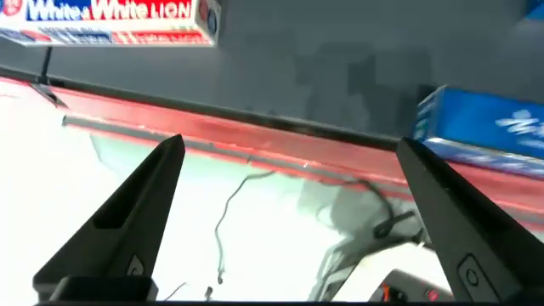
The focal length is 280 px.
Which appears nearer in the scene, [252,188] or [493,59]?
[493,59]

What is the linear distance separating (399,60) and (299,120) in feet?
0.29

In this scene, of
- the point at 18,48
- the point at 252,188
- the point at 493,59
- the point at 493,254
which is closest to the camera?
the point at 493,254

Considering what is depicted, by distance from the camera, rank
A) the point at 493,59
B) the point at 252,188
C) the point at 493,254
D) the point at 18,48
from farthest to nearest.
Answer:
the point at 252,188, the point at 18,48, the point at 493,59, the point at 493,254

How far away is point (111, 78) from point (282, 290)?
1.12 meters

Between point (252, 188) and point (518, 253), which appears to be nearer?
point (518, 253)

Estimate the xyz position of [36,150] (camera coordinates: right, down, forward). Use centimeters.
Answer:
(-105.6, -2.7, 126.7)

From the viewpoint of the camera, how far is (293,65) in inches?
9.14

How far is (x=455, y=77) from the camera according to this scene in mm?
207

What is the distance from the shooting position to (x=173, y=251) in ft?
4.09

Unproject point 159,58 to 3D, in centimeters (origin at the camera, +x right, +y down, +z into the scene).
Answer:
(-10.2, -9.1, 25.7)

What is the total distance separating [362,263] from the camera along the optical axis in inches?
33.85

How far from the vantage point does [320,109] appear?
22.4cm

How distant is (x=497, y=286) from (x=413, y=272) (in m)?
0.90

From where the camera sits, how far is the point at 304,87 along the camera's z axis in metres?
0.23

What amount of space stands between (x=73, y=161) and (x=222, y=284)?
848 millimetres

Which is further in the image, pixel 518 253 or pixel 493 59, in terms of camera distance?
pixel 493 59

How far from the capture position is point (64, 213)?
127.6cm

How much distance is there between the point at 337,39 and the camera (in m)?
0.23

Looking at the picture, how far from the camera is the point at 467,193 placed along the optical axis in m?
0.09

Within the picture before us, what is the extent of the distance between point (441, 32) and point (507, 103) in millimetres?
80

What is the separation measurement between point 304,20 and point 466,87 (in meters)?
0.14

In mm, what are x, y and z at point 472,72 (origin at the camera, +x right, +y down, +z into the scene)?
(150, -62, 205)
